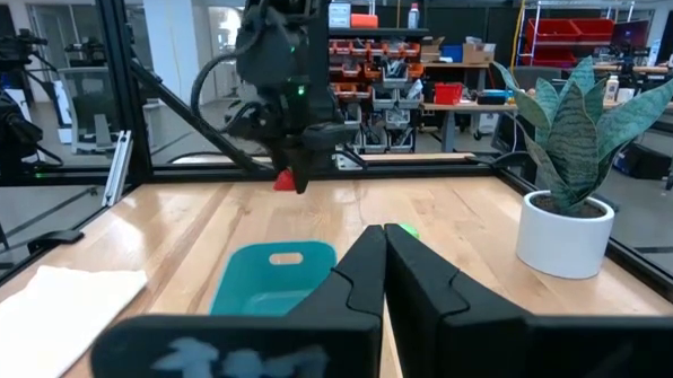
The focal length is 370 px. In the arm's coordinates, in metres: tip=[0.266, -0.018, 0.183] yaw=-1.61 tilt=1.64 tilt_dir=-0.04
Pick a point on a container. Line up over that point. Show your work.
Container: pixel (268, 282)
Spot straight below the gripper: below the picture
Error right in the picture ~ -0.092 m
Error up in the picture ~ 0.233 m
Picture right, in the arm's axes = (cos(yaw), sin(yaw)) = (cos(-1.61), sin(-1.61)) = (-0.039, -0.999)
Picture up, in the arm's axes = (-sin(yaw), cos(yaw)) = (0.999, -0.039)
Move = error right * picture right + error up * picture up = -0.092 * (-0.039, -0.999) + 0.233 * (0.999, -0.039) = (0.236, 0.083) m
Goal = tip + move = (0.266, -0.018) + (0.236, 0.083) = (0.502, 0.065) m
Distance to move = sqrt(0.236**2 + 0.083**2) = 0.250 m
Lined up already (within 0.02 m)? 0.250 >= 0.02, so no
